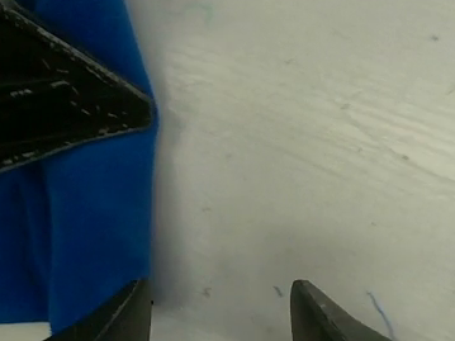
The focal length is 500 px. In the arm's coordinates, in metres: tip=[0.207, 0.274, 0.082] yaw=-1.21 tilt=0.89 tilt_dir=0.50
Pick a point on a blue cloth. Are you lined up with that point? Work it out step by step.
Blue cloth: pixel (34, 242)
Going straight down, the gripper lands at: (248, 273)
Offset right in the image ~ -0.088 m
Offset up in the image ~ 0.013 m
Image right, in the arm's axes = (cos(yaw), sin(yaw)) = (cos(-1.21), sin(-1.21)) = (0.353, -0.936)
Image up, in the arm's axes = (-sin(yaw), cos(yaw)) = (0.936, 0.353)
Move = offset right * image right + offset up * image up = -0.088 * (0.353, -0.936) + 0.013 * (0.936, 0.353) = (-0.019, 0.087) m
Goal = tip + move = (0.207, 0.274) + (-0.019, 0.087) = (0.188, 0.361) m
Distance to move = sqrt((-0.019)**2 + 0.087**2) = 0.089 m
Lined up (within 0.02 m)? 0.089 >= 0.02, so no
